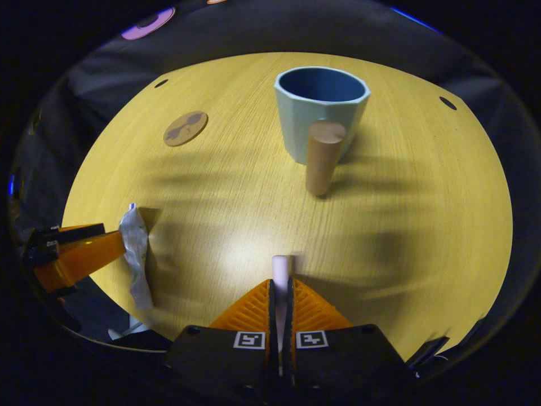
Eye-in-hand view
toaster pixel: can't see any toaster
distant one of the pale green cup, the surface at 178,266: the surface at 178,266
the surface at 403,132 depth from viewpoint: 19.8 cm
